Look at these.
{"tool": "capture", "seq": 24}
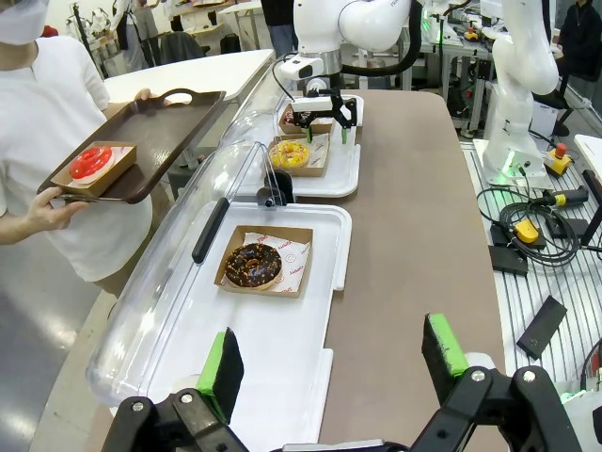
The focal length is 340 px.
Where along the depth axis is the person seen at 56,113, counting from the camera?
513 mm
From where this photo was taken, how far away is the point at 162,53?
2371 mm
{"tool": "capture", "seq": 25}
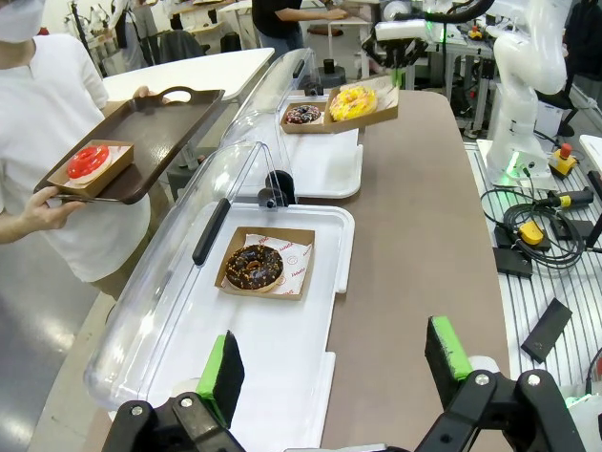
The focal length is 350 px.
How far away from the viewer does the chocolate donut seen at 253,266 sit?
548 mm
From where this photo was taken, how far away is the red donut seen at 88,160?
471 mm
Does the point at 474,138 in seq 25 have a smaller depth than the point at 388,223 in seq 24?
no
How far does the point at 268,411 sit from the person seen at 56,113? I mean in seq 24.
642 mm
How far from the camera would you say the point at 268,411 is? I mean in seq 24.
399 mm
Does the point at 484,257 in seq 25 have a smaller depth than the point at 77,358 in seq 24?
yes
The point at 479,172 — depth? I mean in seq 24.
921 mm
